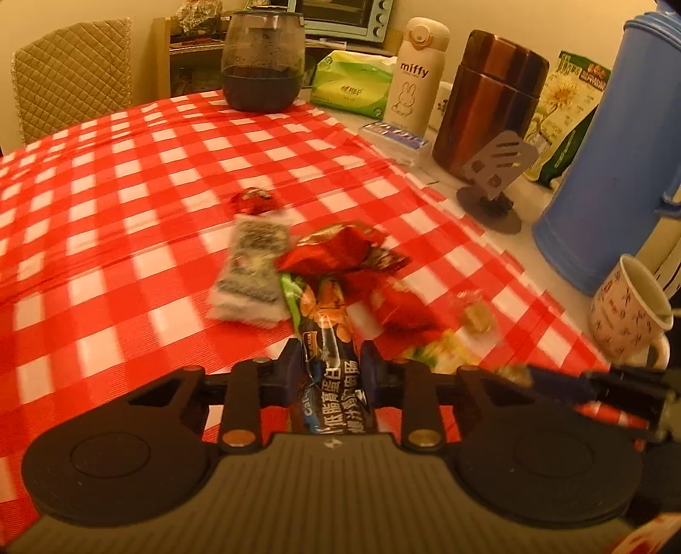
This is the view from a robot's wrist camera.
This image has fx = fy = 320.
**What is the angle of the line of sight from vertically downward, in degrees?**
43 degrees.

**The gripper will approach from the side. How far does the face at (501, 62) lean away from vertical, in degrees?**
7 degrees.

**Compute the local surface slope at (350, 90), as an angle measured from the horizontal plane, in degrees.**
63 degrees.

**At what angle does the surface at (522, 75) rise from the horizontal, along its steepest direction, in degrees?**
84 degrees.

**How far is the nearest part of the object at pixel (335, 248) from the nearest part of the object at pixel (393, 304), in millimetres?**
17 millimetres.

